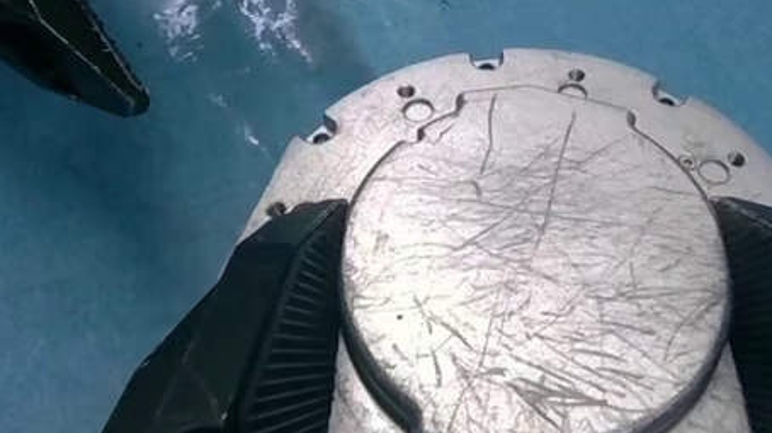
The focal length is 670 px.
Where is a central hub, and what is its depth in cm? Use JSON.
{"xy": [536, 267], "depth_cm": 9.3}
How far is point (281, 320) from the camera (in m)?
0.073
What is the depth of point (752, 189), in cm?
10.6
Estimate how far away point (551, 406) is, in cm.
8.1
